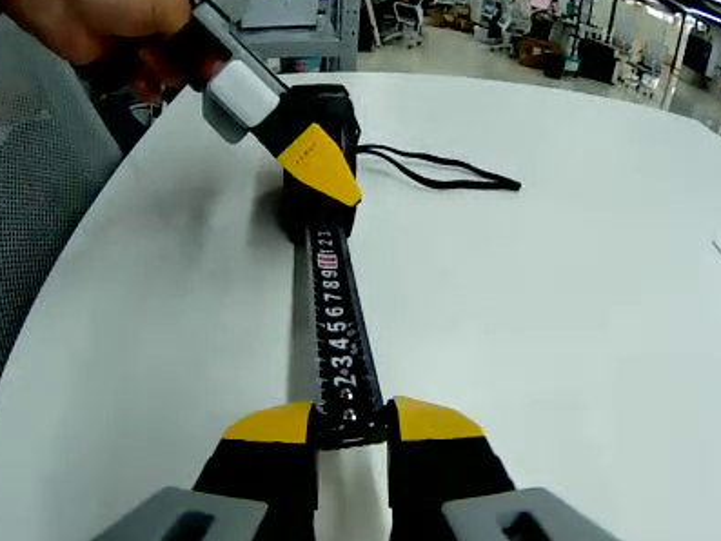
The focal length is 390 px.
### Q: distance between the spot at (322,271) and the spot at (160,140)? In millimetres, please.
Best guess: 285 millimetres.

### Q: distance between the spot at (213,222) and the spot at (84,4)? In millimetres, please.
Best guess: 167 millimetres.

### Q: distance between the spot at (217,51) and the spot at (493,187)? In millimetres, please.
Best guess: 232 millimetres.

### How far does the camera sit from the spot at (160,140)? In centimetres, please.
About 34.3 centimetres from the camera.

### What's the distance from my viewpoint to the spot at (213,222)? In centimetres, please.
Around 25.0 centimetres.

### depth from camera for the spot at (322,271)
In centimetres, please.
About 17.5 centimetres.

